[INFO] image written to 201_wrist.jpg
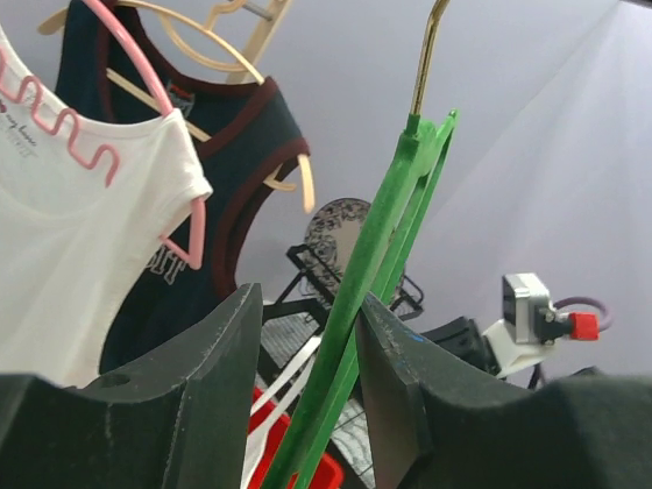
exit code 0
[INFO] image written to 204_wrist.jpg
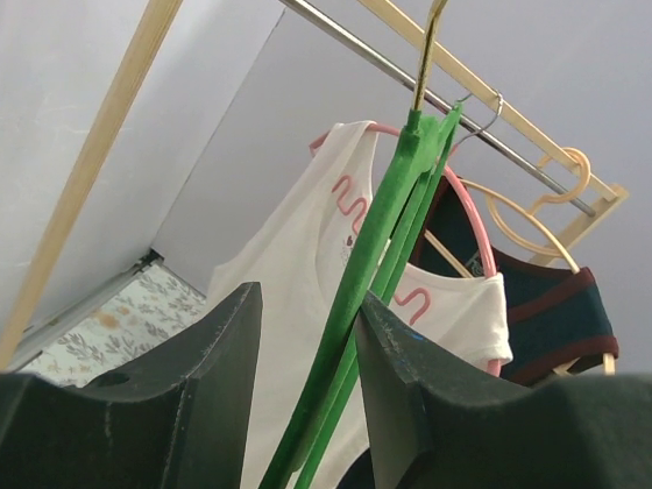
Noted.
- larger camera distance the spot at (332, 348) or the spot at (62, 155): The spot at (62, 155).
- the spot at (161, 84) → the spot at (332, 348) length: 0.50 metres.
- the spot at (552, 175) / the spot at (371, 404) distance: 0.62 metres.
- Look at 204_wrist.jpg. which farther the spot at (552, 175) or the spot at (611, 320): The spot at (611, 320).
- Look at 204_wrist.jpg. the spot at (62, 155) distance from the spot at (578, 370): 0.58 metres.
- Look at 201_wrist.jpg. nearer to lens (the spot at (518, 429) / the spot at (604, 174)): The spot at (518, 429).
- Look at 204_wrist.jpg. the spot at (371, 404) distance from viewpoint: 0.11 metres.
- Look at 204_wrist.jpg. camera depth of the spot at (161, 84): 0.53 metres.
